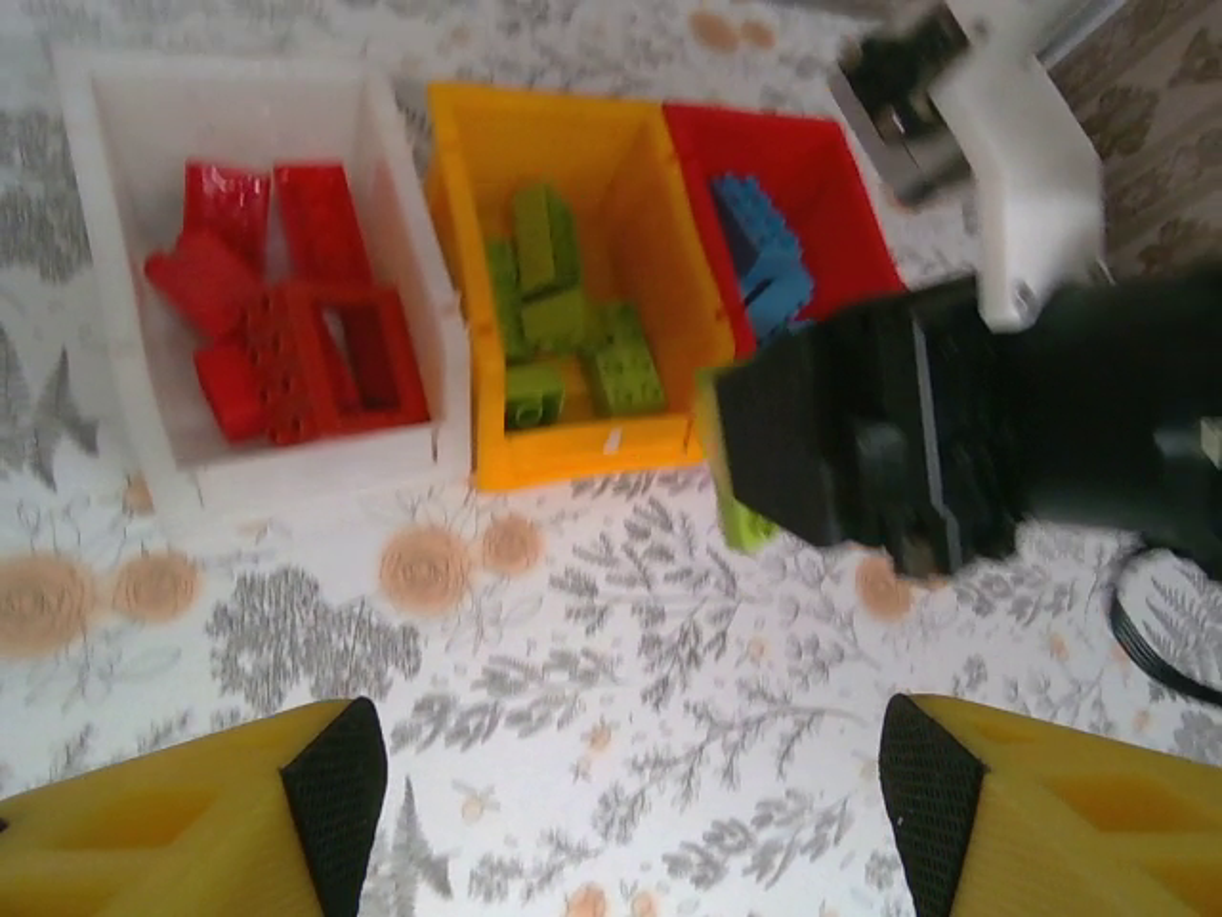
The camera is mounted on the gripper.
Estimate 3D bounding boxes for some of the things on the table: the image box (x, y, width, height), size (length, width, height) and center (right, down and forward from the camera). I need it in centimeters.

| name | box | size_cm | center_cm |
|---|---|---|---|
| white plastic bin | [55, 48, 417, 493] | [17.7, 12.0, 7.8] | [-13.9, -6.6, 31.3] |

